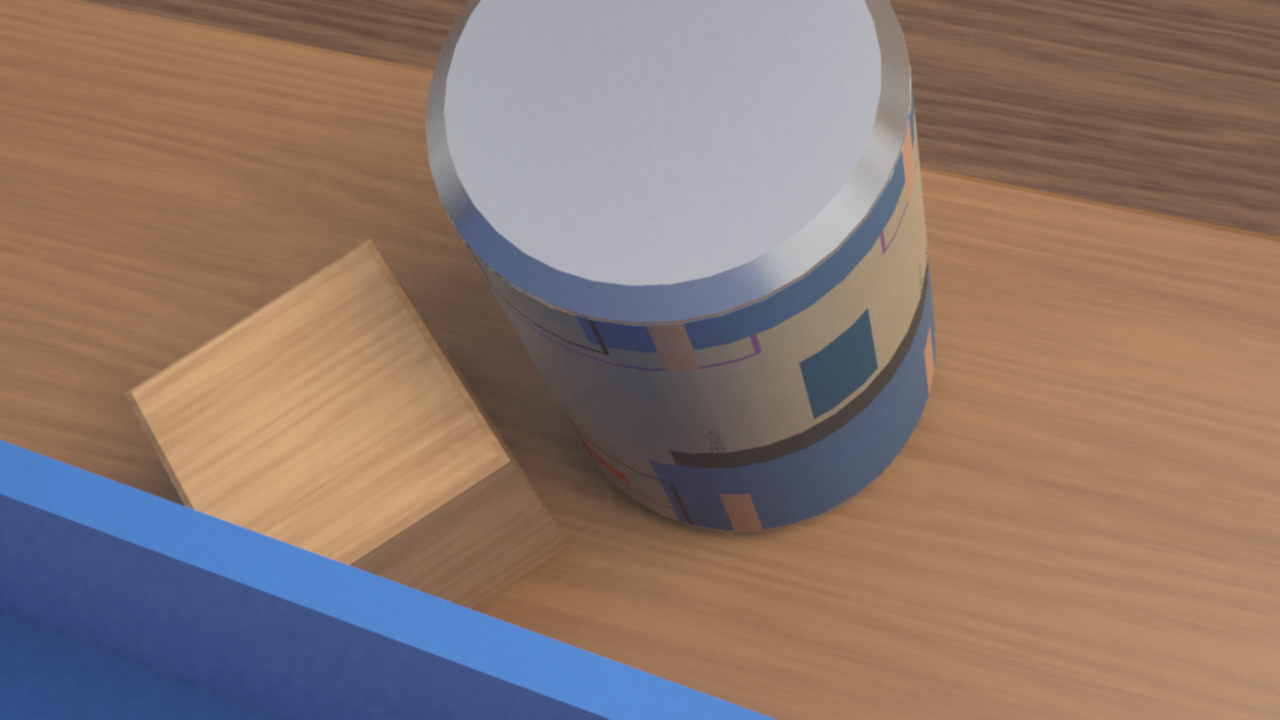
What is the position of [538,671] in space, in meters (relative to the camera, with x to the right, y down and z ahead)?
(-0.010, 0.032, 0.204)

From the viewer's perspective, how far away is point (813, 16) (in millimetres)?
297

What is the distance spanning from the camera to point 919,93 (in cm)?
142.3

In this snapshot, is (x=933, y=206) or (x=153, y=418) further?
(x=933, y=206)

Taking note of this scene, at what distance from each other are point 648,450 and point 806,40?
8.2 cm

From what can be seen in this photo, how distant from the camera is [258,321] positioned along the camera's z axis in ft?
1.180

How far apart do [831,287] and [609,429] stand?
0.202 feet

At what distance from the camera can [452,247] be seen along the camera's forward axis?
41.8 cm

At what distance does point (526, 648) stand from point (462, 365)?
206 millimetres

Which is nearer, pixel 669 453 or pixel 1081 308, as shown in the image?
pixel 669 453

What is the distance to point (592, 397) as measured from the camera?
32.8cm

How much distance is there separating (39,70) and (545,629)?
18.1cm

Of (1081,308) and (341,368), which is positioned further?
(1081,308)

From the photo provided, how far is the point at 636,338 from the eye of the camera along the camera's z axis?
0.293m

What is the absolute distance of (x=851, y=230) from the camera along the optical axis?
0.941 feet

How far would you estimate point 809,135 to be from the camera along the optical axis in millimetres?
289

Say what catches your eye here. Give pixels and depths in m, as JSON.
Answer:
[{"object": "block", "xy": [349, 438], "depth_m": 0.348}]

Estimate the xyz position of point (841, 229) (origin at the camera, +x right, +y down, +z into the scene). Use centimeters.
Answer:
(2.9, -1.9, 28.6)
